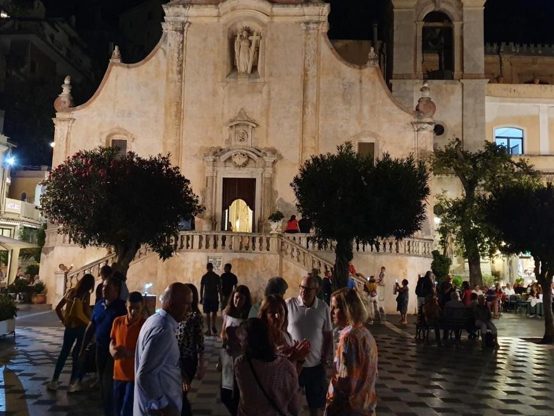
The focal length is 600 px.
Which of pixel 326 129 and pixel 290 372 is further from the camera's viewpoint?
pixel 326 129

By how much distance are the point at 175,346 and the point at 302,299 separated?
2.28 meters

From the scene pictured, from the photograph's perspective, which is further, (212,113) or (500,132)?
(500,132)

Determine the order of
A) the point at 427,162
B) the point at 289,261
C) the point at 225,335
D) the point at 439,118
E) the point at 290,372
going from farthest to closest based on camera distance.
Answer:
the point at 439,118
the point at 427,162
the point at 289,261
the point at 225,335
the point at 290,372

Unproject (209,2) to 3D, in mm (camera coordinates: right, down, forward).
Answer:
(-3033, -9182, 26349)

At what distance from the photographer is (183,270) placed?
70.0 feet

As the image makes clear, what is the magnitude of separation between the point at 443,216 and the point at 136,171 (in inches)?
650

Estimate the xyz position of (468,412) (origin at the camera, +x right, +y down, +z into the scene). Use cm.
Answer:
(270, 288, 853)

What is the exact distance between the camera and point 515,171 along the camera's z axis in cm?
2775

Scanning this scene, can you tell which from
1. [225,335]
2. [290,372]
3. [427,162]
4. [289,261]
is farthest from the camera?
[427,162]

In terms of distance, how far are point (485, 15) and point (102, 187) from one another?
55.0 meters

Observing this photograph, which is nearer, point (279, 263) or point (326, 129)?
point (279, 263)

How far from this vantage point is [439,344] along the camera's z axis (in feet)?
49.9

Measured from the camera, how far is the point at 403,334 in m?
17.2

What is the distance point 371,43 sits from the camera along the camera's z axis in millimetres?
37081

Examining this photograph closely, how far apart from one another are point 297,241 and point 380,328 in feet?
15.2

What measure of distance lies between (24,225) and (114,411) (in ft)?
97.2

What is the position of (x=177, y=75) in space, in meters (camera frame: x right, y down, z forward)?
(-4.43, -5.89, 26.37)

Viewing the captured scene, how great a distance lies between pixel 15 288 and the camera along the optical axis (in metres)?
24.8

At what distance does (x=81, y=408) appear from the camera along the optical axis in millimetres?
8115

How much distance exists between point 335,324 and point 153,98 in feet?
74.3

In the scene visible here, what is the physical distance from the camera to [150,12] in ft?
214

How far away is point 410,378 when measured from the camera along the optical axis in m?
10.9
